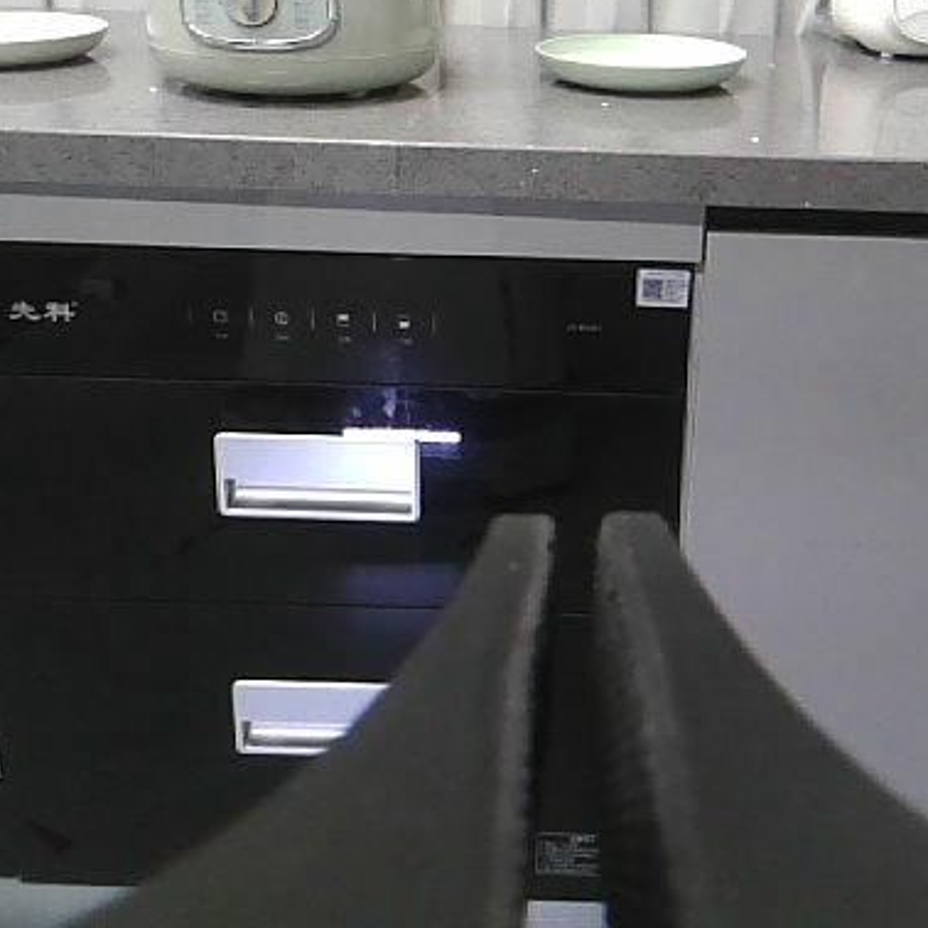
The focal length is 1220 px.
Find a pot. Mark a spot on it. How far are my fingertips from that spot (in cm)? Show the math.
Where the fingertips would meet: at (581, 607), depth ~ 12.0 cm
Pot: at (256, 8), depth ~ 93.0 cm
Ahead = object depth - fingertip depth = 93.0 - 12.0 = 81.0 cm
Right of the fingertips ~ -24.7 cm
Down from the fingertips ~ -25.5 cm
Straight-line distance = sqrt(ahead**2 + right**2 + down**2) = sqrt(81.0**2 + (-24.7)**2 + (-25.5)**2) = 88.4 cm
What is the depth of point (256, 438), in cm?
97.9
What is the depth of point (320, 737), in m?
1.086
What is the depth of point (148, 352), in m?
0.953
